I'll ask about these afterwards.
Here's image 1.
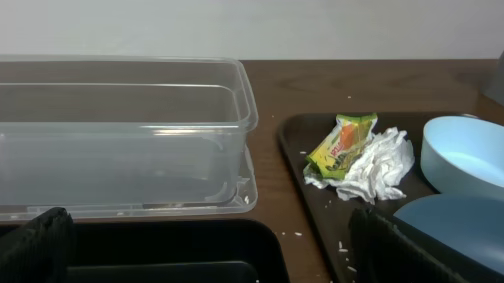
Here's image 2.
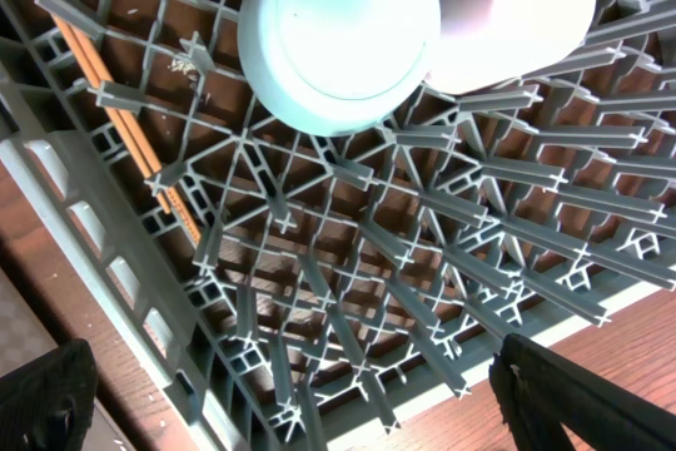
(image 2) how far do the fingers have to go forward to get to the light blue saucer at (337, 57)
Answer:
about 15.5 cm
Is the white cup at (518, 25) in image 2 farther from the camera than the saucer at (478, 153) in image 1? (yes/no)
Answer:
no
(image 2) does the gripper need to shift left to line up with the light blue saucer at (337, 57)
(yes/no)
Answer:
no
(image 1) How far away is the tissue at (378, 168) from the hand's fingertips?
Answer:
about 28.7 cm
